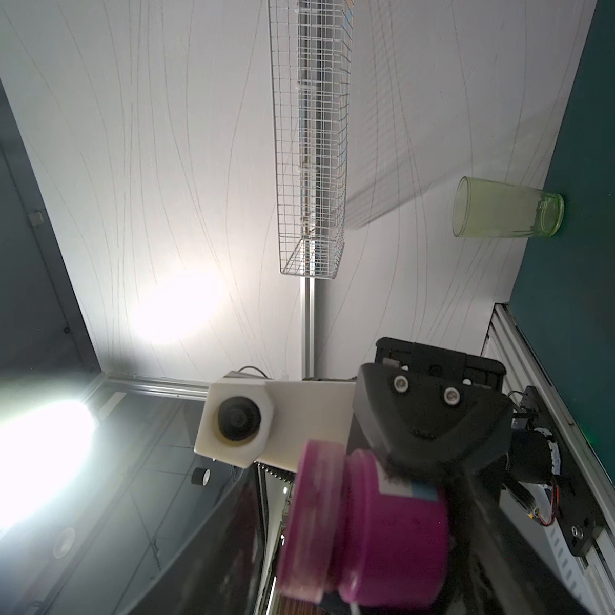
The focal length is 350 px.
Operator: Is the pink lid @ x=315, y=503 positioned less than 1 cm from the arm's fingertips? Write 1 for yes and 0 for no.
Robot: 0
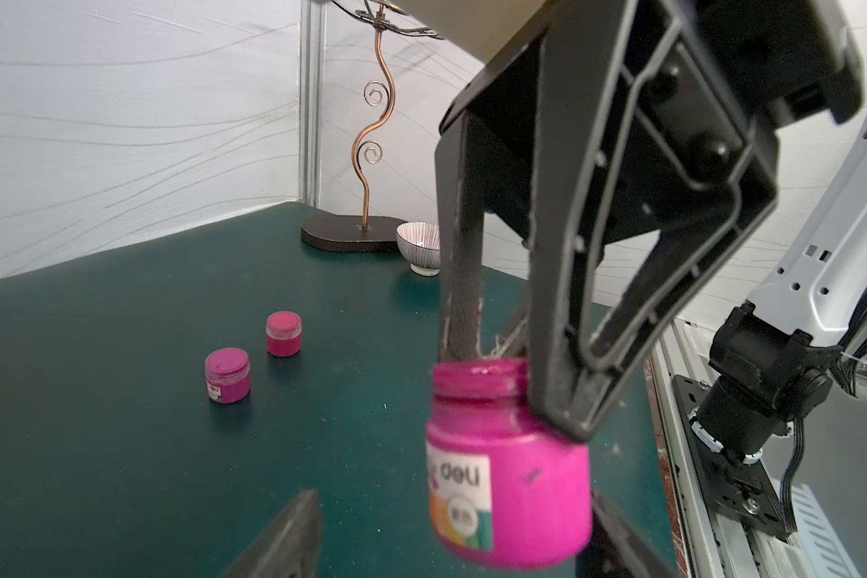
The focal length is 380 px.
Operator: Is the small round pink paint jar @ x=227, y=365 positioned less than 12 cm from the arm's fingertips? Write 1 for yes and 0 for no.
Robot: 0
